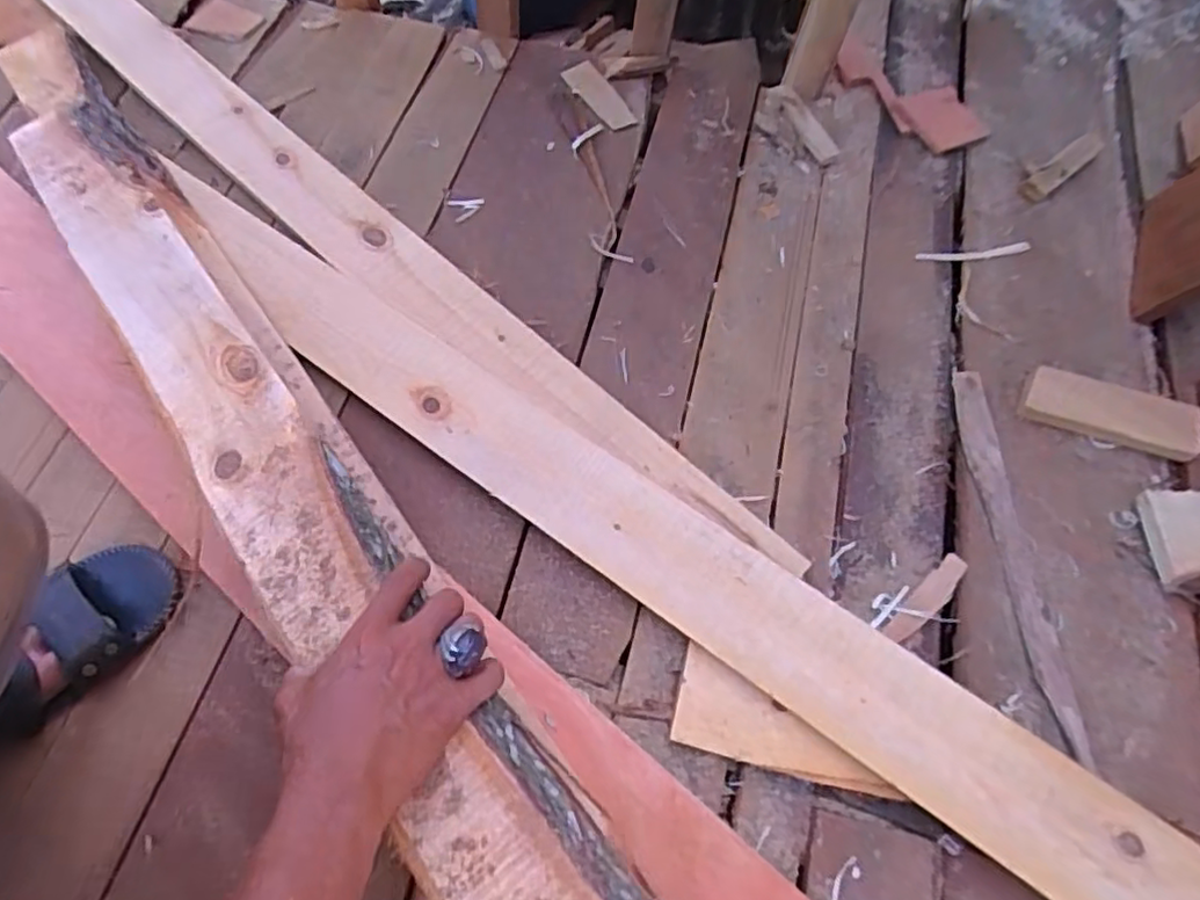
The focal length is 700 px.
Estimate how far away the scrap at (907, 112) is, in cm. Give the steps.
Edge pixels: (839, 51), (983, 139)
Physical size ≈ 20.2 cm
Size in pixels = √((983 - 839)² + (139 - 51)²) = 169 px
Distance from the camera = focal length · physical size / size in pixels = 700 · 20.2 / 169 = 83.7 cm
